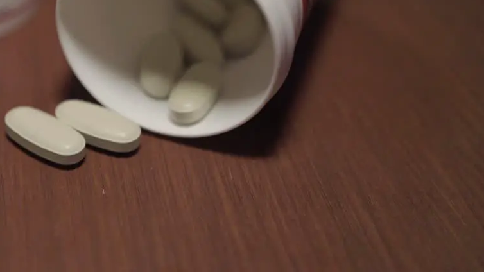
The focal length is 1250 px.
- How far would I have to move to get from the pill inside bottle at (x=160, y=65) to the bottle opening at (x=128, y=21) in a straight line?
- around 1.5 cm
- Width of the pill inside bottle at (x=160, y=65) please.
- around 0.9 cm
- Determine the physical width of the white oblong pill at (x=100, y=126).
- around 0.8 cm
- Whats the length of the white oblong pill at (x=100, y=126)
- around 1.8 cm
